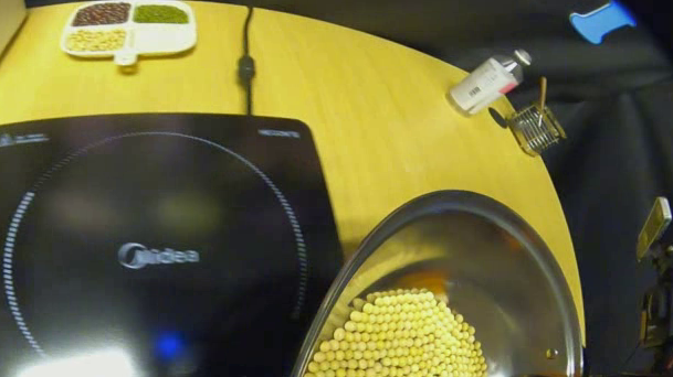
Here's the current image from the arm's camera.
How far from the camera would you say the black induction cooktop at (156, 258) is?
a. 19.1 centimetres
b. 40.7 centimetres
c. 86.7 centimetres
d. 184.9 centimetres

a. 19.1 centimetres

What is the direct line distance between the black induction cooktop at (156, 258) and the spot at (303, 39)?
a. 92.5 centimetres
b. 42.2 centimetres
c. 202.7 centimetres
d. 19.2 centimetres

b. 42.2 centimetres

How far off is the spot at (240, 308) from whoever took this picture?
a. 20.4 centimetres
b. 32.4 centimetres

a. 20.4 centimetres

Seen from the camera, which is farther off, the spot at (303, 39) or the spot at (378, 29)?
a. the spot at (378, 29)
b. the spot at (303, 39)

a. the spot at (378, 29)

Please report the distance between the lens and the spot at (97, 87).
a. 28.6 centimetres
b. 16.9 centimetres

a. 28.6 centimetres

Tell me how far it is between the spot at (97, 87) and the spot at (378, 29).
a. 46.5 centimetres
b. 72.9 centimetres

a. 46.5 centimetres

how far away is the spot at (276, 249) from the camera in this shot
a. 13.3 centimetres
b. 23.9 centimetres
c. 7.4 centimetres

b. 23.9 centimetres

